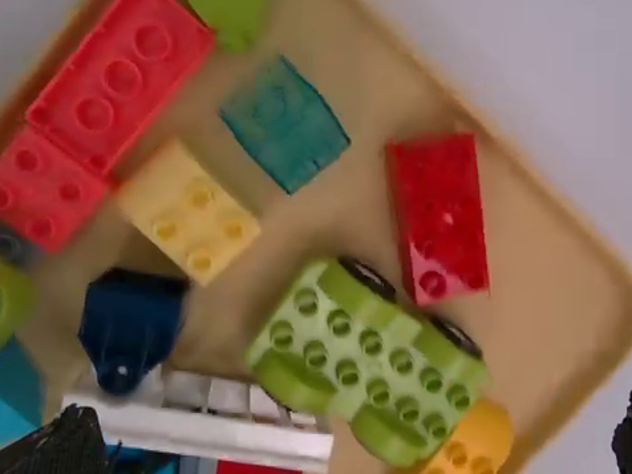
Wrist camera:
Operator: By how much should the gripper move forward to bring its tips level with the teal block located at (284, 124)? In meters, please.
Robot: Around 0.119 m forward.
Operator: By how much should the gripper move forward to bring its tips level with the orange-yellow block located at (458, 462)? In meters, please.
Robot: Around 0.097 m forward.
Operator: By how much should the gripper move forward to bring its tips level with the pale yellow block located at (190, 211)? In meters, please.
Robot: Around 0.105 m forward.
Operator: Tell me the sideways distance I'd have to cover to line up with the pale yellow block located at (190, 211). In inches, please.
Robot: Approximately 2.3 in left.
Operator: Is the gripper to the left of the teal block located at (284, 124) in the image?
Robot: no
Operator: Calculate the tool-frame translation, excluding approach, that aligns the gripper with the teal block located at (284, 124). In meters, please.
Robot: The gripper should go 0.025 m left and 0.030 m up.
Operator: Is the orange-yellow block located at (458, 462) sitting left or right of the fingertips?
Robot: Right for the orange-yellow block located at (458, 462).
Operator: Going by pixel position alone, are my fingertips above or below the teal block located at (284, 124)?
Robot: In the picture, the fingertips are below the teal block located at (284, 124).
